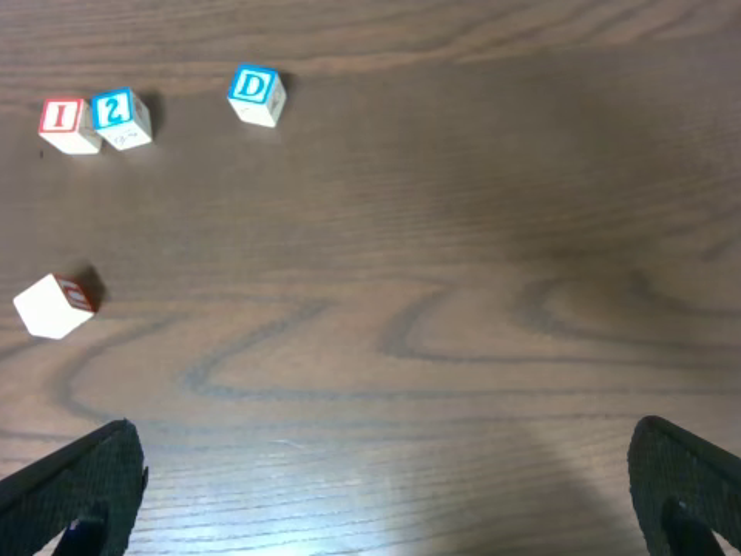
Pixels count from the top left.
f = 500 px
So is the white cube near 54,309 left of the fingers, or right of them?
left
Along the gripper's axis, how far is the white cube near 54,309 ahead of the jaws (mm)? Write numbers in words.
two hundred twenty-two millimetres
